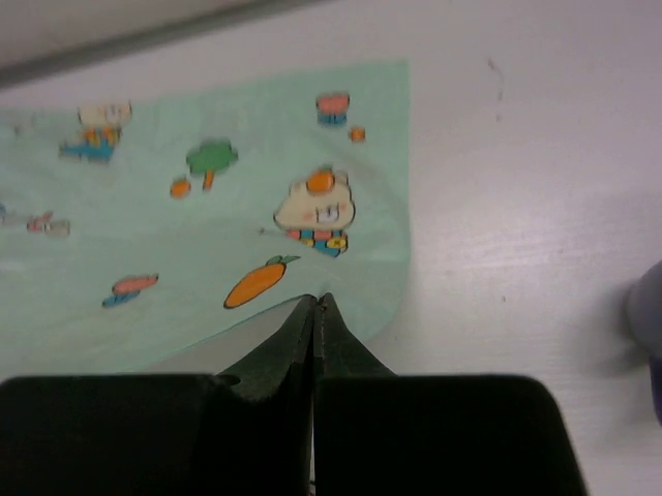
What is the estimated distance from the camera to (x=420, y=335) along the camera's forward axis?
0.316 meters

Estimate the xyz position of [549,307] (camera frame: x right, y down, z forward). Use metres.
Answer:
(0.159, 0.042, 0.299)

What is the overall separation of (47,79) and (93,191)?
20.9 centimetres

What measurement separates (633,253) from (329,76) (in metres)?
0.301

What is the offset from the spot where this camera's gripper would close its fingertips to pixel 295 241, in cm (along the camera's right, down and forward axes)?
(-2.7, -2.7, 20.1)

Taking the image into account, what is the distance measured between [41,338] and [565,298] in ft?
1.467

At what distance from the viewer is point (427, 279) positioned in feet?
1.068

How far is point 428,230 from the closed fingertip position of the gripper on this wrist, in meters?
0.207

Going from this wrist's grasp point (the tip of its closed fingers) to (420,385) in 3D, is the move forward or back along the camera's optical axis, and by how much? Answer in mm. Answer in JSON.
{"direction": "back", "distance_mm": 116}

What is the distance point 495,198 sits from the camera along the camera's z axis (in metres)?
0.328

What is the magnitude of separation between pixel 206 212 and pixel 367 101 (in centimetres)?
18.3

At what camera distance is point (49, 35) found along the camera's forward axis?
49.7 cm

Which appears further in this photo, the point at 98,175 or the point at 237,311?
the point at 98,175

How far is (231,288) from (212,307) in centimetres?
2.2

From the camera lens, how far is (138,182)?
0.416m

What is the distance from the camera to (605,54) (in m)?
0.336

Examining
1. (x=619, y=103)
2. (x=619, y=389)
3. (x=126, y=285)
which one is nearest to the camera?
(x=619, y=389)

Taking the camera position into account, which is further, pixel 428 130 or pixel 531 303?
pixel 428 130

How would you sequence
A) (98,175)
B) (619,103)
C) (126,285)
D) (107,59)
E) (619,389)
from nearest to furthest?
(619,389)
(619,103)
(126,285)
(98,175)
(107,59)

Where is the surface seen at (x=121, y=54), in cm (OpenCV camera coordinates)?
(-25.5, -23.7, 48.7)

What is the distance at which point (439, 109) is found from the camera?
0.360m

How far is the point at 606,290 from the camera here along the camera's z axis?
0.292m

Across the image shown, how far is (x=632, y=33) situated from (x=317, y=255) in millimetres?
320

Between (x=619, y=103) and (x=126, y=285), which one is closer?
(x=619, y=103)

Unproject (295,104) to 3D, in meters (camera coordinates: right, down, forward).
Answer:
(-0.037, -0.144, 0.401)

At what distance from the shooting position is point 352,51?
15.80 inches

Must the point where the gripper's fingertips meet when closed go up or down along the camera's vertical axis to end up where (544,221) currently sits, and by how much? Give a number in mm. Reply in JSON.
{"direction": "up", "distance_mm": 42}
